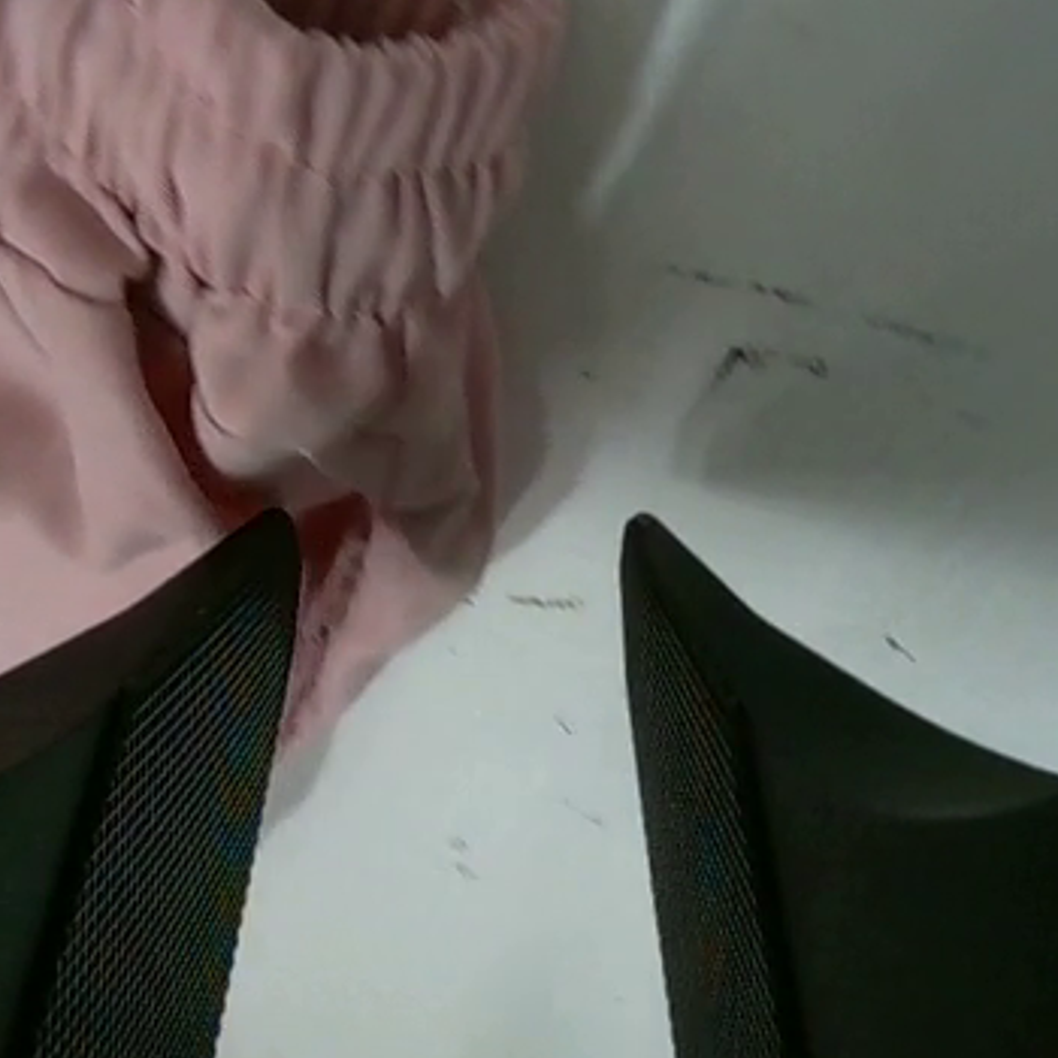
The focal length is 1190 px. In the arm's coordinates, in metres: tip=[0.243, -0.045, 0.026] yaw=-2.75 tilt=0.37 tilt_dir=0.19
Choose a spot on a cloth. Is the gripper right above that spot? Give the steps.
Cloth: pixel (37, 64)
Where the gripper would land: (465, 515)
Gap right in the picture: about -0.045 m
Gap up in the picture: about 0.055 m
Picture right, in the arm's axes = (cos(yaw), sin(yaw)) = (cos(-2.75), sin(-2.75)) = (-0.924, -0.382)
Picture up, in the arm's axes = (-sin(yaw), cos(yaw)) = (0.382, -0.924)
Move = gap right * picture right + gap up * picture up = -0.045 * (-0.924, -0.382) + 0.055 * (0.382, -0.924) = (0.063, -0.034) m
New position = tip + move = (0.243, -0.045) + (0.063, -0.034) = (0.306, -0.079) m
Distance to move = sqrt(0.063^2 + (-0.034)^2) = 0.072 m
Lined up (within 0.02 m)? 0.072 >= 0.02, so no
